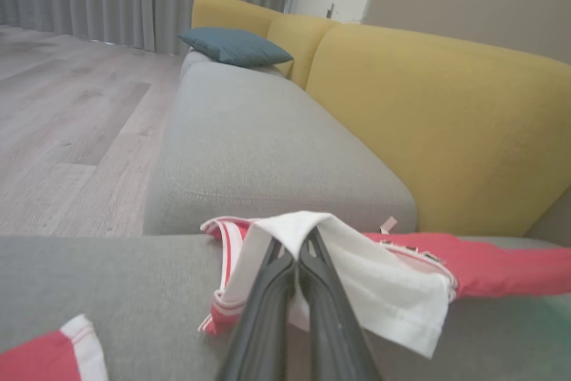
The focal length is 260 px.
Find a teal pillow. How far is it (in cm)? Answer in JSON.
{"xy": [235, 47], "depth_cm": 128.7}
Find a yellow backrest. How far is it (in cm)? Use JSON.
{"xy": [448, 127], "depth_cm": 57.8}
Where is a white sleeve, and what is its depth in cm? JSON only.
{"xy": [379, 285], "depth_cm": 12.3}
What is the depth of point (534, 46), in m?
0.681
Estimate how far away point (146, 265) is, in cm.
23.9
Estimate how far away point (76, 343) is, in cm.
16.1
